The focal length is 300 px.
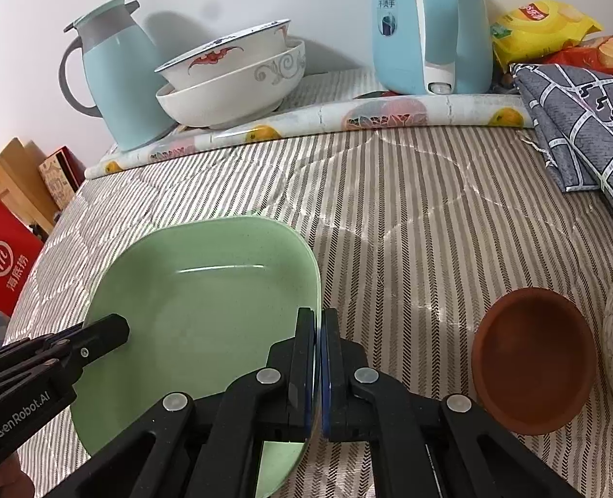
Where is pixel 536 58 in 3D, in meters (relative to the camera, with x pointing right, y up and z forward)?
(0.276, 0.229, 0.221)

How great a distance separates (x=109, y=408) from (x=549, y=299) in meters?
0.243

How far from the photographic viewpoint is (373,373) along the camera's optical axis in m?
0.078

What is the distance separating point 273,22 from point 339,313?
38.9cm

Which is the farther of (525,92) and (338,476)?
(525,92)

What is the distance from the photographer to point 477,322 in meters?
0.143

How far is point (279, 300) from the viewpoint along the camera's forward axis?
0.161 m

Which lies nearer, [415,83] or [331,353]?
[331,353]

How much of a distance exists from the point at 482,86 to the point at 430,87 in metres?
0.070

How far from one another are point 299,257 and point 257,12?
40.2 cm

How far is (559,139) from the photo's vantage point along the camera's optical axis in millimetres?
166

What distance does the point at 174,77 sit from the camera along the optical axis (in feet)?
0.877

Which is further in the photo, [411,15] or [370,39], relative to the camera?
[370,39]

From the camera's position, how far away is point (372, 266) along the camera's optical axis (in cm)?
18.3

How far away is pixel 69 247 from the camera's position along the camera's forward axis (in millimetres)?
297

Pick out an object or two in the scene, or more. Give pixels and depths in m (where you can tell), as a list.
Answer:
- brown bowl (535, 358): 0.107 m
- checked cloth (610, 139)

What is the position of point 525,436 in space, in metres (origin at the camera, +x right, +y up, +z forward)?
(0.108, -0.096, 0.096)

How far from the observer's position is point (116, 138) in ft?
1.244
